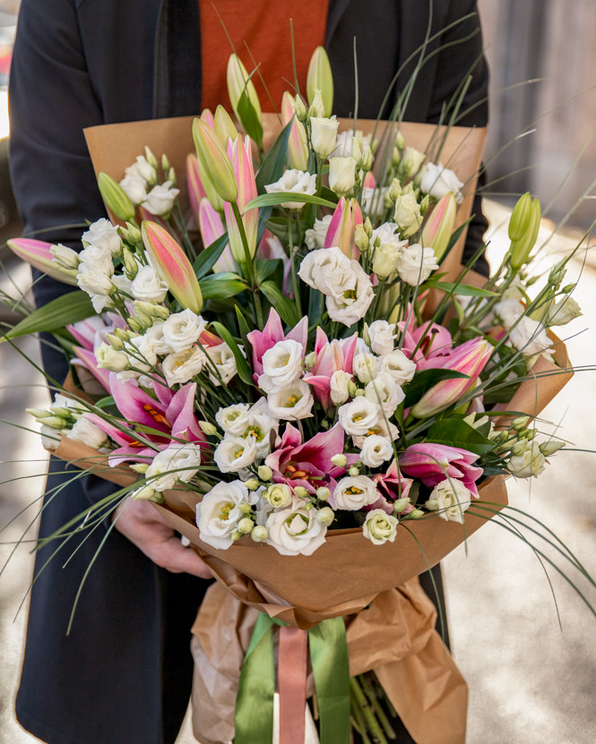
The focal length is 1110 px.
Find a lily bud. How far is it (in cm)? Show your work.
Position in the image: (173, 266)
Endpoints: (144, 221), (200, 311)
Span in pixels = √((200 - 144)² + (311 - 221)²) = 106 px
Real span ≈ 9.6 cm
Depth = focal length × real span / span in pixels = 1110 × 9.6 / 106 = 100.5 cm
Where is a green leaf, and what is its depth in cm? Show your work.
Position in the image: (287, 198)
Endpoints: (246, 204), (333, 201)
Span in pixels = √((333 - 246)² + (204 - 201)²) = 87 px
Real span ≈ 7.9 cm
Depth = focal length × real span / span in pixels = 1110 × 7.9 / 87 = 100.8 cm
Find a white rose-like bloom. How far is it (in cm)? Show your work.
Position in the image: (222, 512)
Endpoints: (206, 543), (240, 481)
Span in pixels = √((240 - 206)² + (543 - 481)²) = 71 px
Real span ≈ 6.5 cm
Depth = focal length × real span / span in pixels = 1110 × 6.5 / 71 = 101.6 cm
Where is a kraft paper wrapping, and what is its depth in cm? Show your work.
Position in the image: (181, 143)
Endpoints: (87, 138), (479, 165)
Span in pixels = √((479 - 87)² + (165 - 138)²) = 393 px
Real span ≈ 47.2 cm
Depth = focal length × real span / span in pixels = 1110 × 47.2 / 393 = 133.3 cm
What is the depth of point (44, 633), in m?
1.421
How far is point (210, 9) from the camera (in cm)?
139.2
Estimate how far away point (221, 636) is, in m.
1.343
